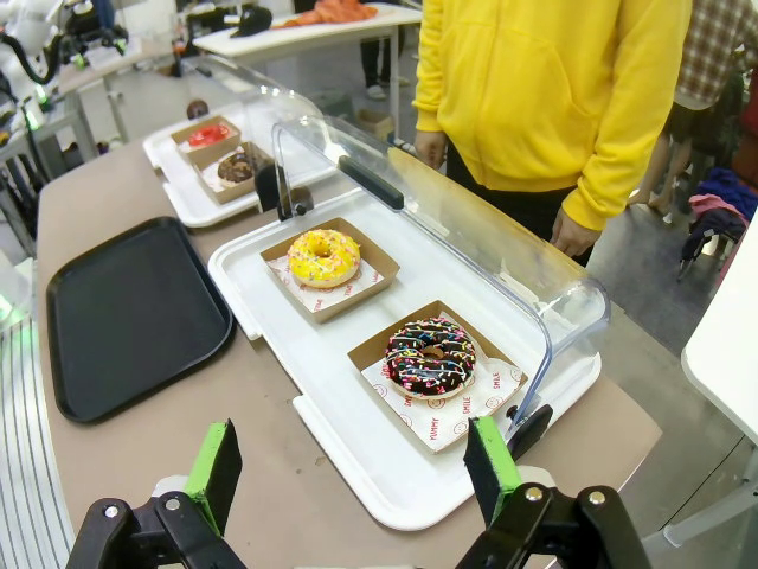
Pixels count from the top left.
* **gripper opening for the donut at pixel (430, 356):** 9.2 centimetres.
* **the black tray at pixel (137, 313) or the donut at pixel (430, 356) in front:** The donut.
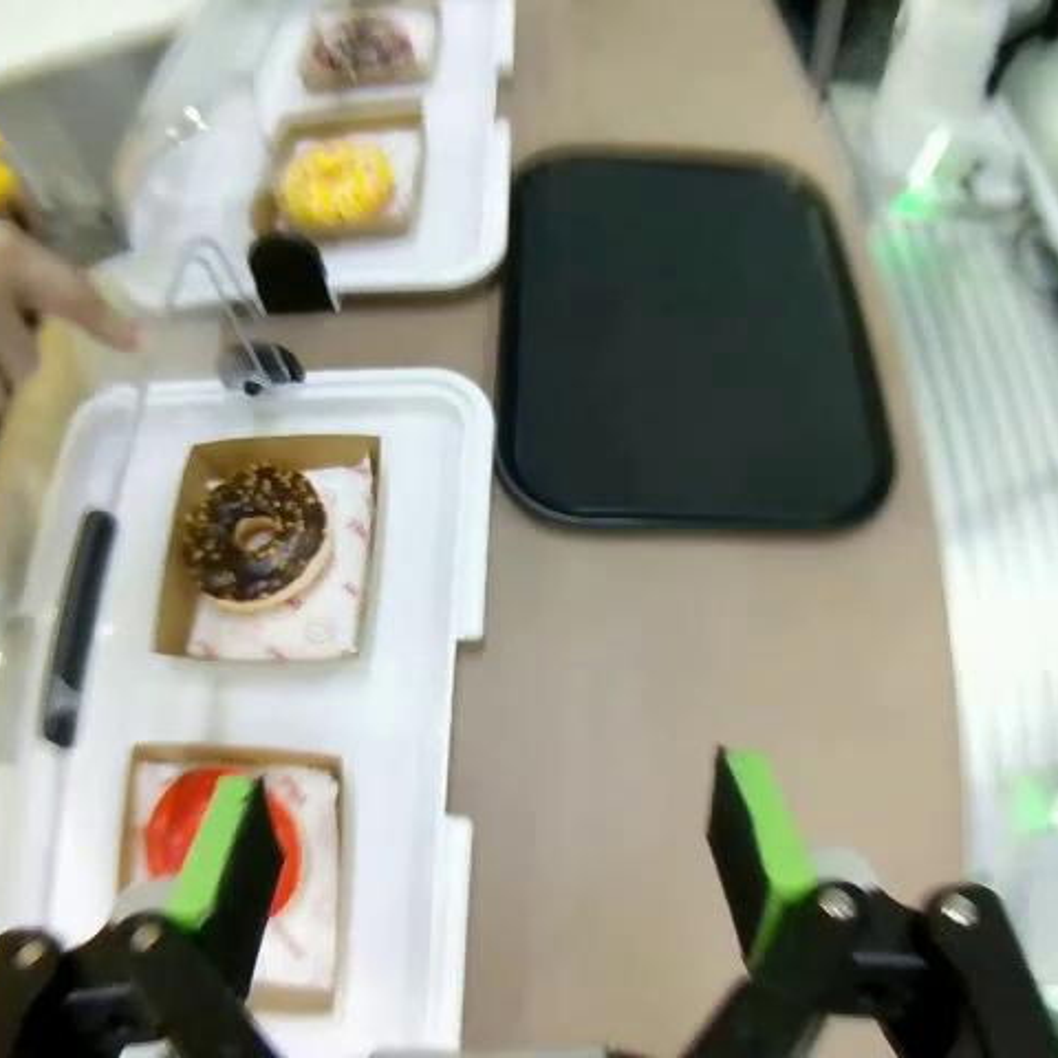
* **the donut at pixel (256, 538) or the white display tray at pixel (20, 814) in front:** The white display tray.
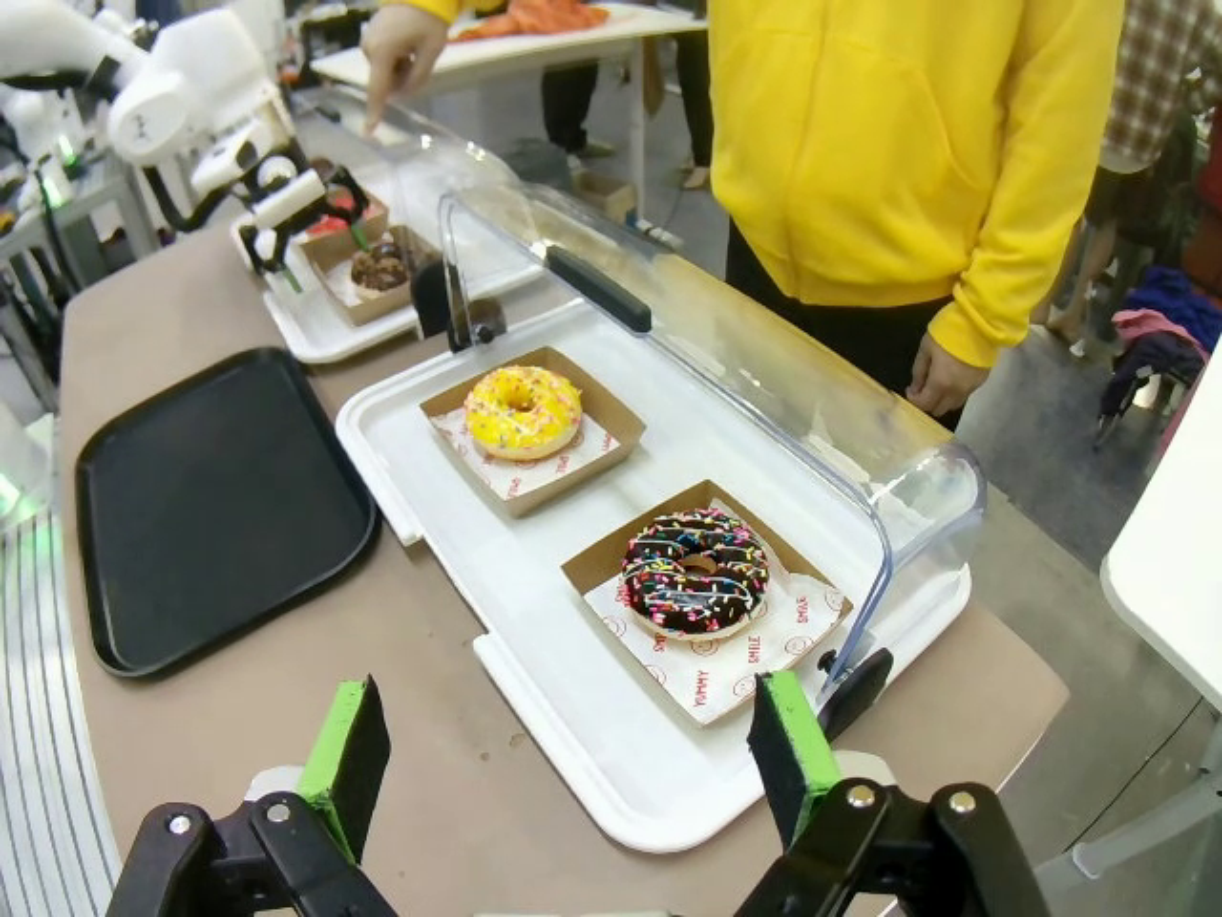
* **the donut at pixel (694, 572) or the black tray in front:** The donut.
